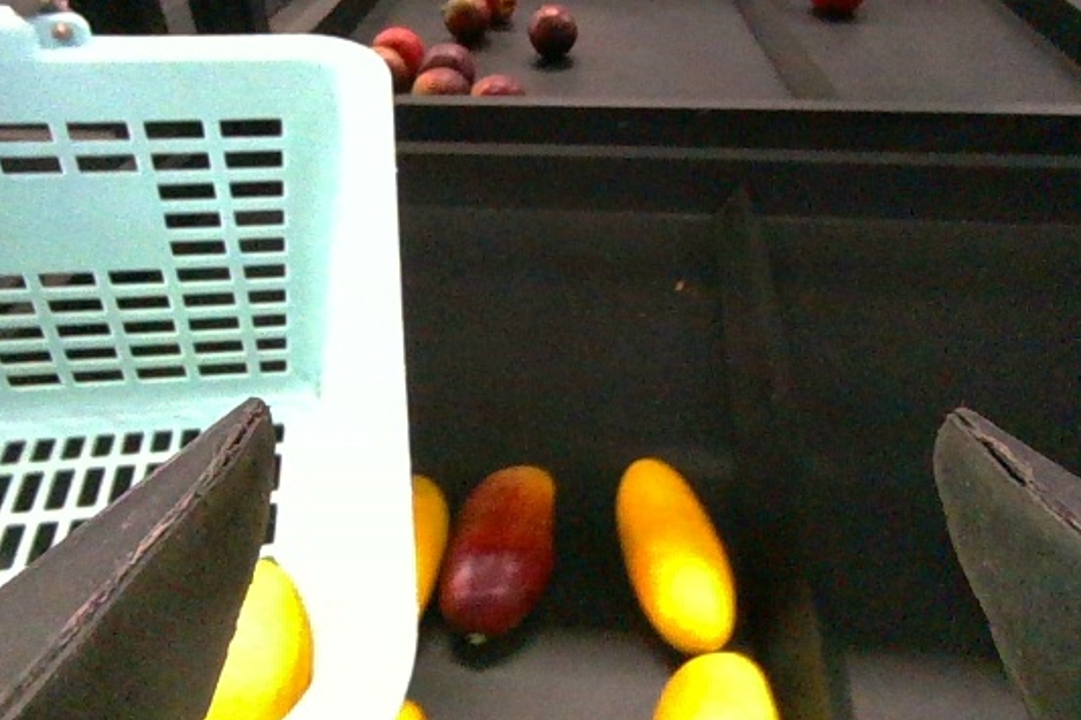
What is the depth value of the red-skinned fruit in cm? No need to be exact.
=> It's 47 cm away.
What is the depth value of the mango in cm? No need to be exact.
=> It's 48 cm away.
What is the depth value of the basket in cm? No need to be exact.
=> It's 33 cm away.
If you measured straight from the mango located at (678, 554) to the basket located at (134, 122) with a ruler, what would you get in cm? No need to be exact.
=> It comes to 37 cm.
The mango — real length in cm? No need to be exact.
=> I'd put the mango at 13 cm.
